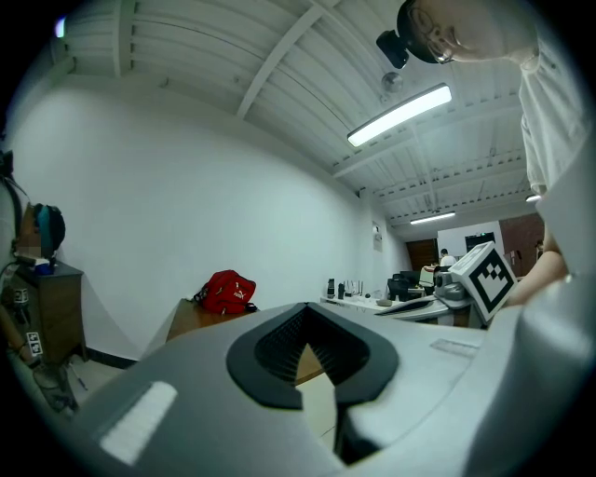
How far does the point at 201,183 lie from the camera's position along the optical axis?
1035mm

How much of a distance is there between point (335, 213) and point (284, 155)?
1.192 m

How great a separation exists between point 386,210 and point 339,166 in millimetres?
2529

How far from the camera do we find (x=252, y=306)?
38.81 inches

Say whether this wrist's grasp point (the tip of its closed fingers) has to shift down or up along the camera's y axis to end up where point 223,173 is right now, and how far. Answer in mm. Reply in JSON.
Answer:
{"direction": "up", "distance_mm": 661}

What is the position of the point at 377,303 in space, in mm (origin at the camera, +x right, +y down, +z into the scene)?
(849, 722, 1352)

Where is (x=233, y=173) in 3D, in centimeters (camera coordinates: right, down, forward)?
(-65.7, -62.9, 123.3)

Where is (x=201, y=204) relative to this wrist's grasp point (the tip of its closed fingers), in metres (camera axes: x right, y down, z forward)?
(-0.841, -0.334, 0.918)

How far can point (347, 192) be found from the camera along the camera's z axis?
2.644m

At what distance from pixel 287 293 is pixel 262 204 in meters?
0.993

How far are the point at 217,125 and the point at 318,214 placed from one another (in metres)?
1.655

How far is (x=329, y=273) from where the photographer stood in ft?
6.395

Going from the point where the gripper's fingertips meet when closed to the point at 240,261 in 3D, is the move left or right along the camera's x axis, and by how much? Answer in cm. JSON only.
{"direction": "left", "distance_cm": 54.3}

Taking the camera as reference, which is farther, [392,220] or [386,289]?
[392,220]

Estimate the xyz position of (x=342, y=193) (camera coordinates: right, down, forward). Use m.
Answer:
(0.780, -0.830, 2.498)

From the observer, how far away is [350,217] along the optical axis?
8.417 feet

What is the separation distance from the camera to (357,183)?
2801mm

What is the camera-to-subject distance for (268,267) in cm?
136.8

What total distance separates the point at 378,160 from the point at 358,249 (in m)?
1.660

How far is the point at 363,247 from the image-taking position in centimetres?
261.0

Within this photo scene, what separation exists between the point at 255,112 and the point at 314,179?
122.4 cm

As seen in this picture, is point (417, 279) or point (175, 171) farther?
point (417, 279)

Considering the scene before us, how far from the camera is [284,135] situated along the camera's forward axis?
1751 millimetres

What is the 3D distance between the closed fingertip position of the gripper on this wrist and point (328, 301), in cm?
177.3

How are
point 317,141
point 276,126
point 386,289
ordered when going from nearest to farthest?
point 276,126 < point 317,141 < point 386,289

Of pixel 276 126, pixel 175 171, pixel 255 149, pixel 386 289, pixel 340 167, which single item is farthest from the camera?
pixel 386 289

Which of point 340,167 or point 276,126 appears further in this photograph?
point 340,167
